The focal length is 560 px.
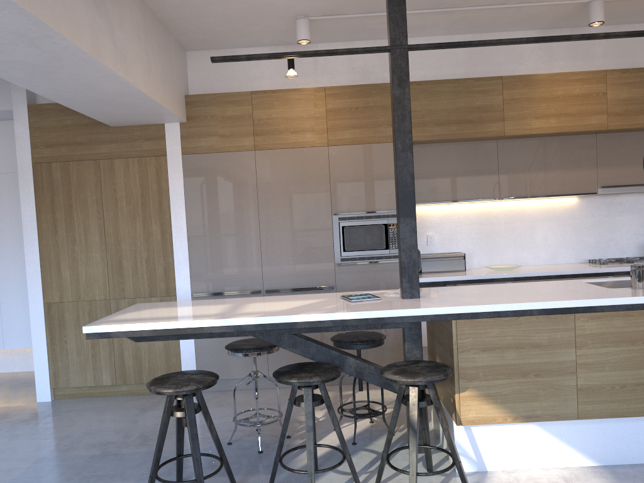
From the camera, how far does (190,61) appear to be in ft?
15.4

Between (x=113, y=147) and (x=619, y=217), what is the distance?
14.9 feet

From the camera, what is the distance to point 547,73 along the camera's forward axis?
450cm

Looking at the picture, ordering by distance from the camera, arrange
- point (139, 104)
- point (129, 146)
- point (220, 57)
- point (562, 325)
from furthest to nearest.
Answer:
point (129, 146) > point (139, 104) > point (220, 57) > point (562, 325)

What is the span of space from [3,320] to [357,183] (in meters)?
3.54

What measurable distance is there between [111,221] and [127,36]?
1.78m

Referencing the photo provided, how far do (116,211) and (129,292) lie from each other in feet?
2.22

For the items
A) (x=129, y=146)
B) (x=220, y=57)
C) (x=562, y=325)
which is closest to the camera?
(x=562, y=325)

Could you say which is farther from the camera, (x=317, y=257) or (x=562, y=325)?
(x=317, y=257)

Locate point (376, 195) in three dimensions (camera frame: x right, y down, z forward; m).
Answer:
(0.45, -0.45, 4.57)

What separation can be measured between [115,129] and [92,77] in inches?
59.9

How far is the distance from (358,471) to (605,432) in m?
1.32

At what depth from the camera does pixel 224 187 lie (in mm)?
4581

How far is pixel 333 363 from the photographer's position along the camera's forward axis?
3222 mm

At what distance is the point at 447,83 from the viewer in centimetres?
452

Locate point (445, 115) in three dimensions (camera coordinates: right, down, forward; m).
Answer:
(1.00, -1.09, 4.53)

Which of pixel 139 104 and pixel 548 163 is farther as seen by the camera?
pixel 548 163

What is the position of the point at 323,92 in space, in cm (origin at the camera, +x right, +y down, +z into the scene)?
(1, -128, 453)

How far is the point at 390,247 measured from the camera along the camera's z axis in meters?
4.59

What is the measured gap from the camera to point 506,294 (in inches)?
124

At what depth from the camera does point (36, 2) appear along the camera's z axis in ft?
7.30

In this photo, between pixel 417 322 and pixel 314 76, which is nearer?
pixel 417 322

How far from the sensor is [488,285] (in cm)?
360
